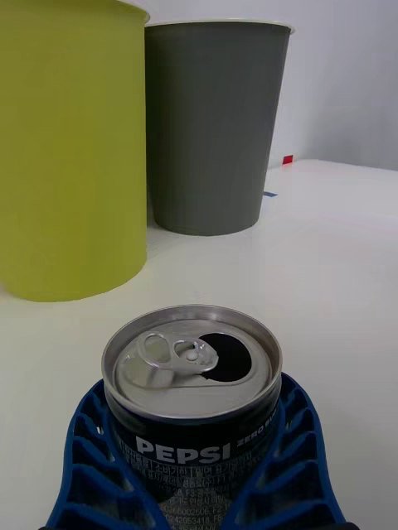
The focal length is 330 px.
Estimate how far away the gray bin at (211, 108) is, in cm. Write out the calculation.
Actual size ≈ 22.7 cm
Opposite edges: (218, 21), (218, 234)
Apparent size = 234 - 21 = 213 px
Distance from the camera = focal length × actual size / apparent size = 330 × 22.7 / 213 = 35.2 cm
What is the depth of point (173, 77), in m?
0.329
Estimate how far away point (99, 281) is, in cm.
31.0
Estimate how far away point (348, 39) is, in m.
0.779
